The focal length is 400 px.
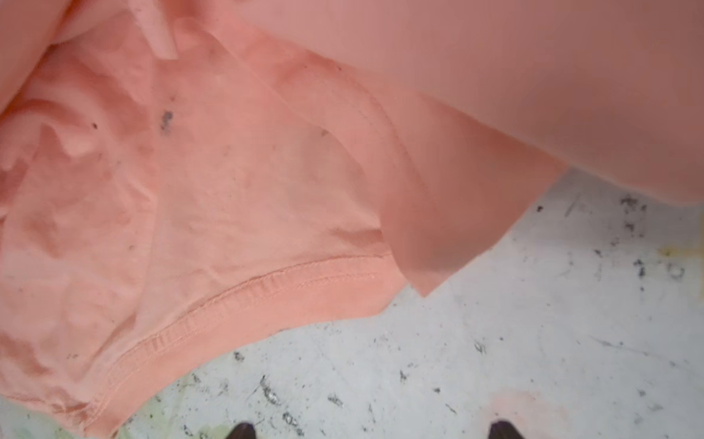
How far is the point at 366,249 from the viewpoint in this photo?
16.1 cm

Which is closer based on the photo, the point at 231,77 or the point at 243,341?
the point at 231,77

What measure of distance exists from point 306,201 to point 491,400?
10.5 centimetres

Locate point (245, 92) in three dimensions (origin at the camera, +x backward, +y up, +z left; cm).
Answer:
(-16.8, 4.9, 4.4)

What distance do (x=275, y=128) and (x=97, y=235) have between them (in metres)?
0.11

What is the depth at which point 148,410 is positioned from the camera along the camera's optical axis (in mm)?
221

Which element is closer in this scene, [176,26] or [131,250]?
[176,26]

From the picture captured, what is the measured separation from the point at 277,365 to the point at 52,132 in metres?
0.15

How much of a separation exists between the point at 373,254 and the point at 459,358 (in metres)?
0.05

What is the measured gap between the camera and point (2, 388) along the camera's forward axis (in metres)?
0.25

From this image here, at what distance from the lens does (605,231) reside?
13.1 cm

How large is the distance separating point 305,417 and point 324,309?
5.2cm

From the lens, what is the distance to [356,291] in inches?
6.50

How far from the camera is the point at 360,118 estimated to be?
151 millimetres

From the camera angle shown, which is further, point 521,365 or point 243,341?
point 243,341

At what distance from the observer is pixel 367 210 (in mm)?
159

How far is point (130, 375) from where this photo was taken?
0.22 meters

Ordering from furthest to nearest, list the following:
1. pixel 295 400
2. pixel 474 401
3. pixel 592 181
pixel 295 400 > pixel 474 401 > pixel 592 181

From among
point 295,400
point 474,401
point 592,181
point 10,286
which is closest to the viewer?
point 592,181

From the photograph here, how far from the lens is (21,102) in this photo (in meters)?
0.20

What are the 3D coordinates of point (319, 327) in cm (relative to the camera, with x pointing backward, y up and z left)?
(-17.7, -4.5, 1.4)

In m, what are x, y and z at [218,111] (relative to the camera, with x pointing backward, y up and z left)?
(-0.173, 0.043, 0.056)

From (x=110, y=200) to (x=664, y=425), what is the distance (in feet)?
0.81
